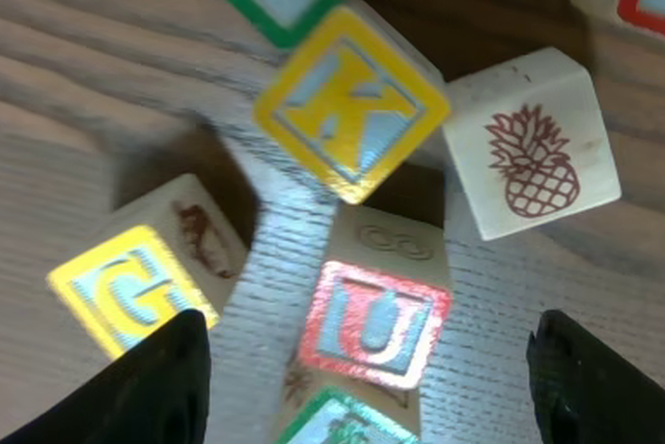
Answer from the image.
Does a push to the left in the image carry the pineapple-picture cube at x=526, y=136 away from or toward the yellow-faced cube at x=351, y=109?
toward
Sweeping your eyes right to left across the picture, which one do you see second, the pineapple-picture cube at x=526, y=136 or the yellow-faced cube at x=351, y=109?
the yellow-faced cube
